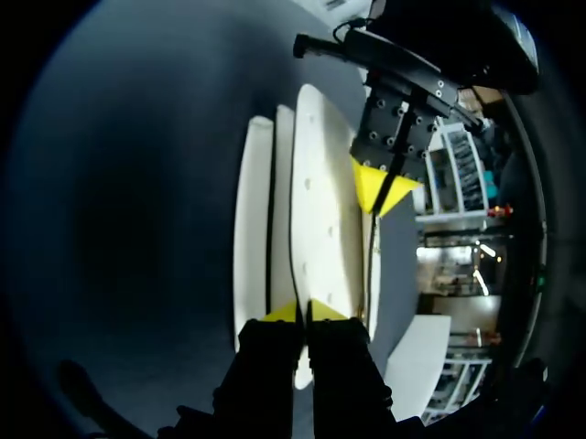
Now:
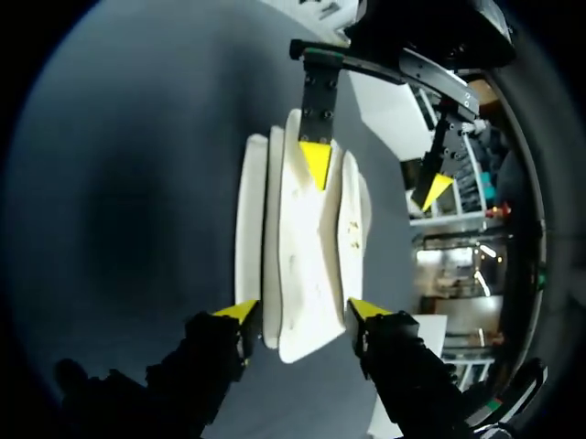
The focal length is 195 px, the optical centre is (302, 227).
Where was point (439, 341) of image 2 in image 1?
[443, 343]
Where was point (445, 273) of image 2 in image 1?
[444, 270]
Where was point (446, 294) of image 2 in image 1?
[445, 291]
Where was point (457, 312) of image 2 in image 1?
[455, 310]
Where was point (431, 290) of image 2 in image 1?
[430, 287]
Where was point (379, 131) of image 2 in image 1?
hidden
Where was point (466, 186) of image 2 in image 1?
[469, 184]
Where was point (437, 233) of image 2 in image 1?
[437, 230]
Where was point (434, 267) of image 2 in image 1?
[433, 264]
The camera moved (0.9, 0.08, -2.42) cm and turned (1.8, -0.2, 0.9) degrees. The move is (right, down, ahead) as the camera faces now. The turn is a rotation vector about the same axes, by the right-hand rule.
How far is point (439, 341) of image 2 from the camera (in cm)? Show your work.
Match in image 1: (443, 343)
Lens distortion: too large to triangulate
Estimated depth: about 36.8 cm
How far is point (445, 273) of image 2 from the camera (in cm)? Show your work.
Match in image 1: (444, 270)
Lens distortion: too large to triangulate
Estimated depth: about 293.0 cm
